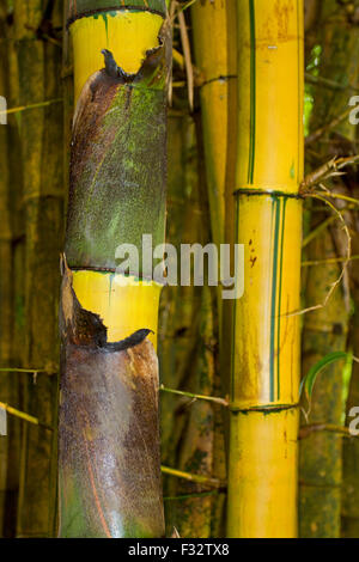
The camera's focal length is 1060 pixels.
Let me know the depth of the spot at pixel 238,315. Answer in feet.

3.9 feet

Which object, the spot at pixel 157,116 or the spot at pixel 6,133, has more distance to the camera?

The spot at pixel 6,133

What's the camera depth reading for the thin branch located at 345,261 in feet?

3.9 feet

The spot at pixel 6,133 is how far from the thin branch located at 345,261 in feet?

2.6 feet

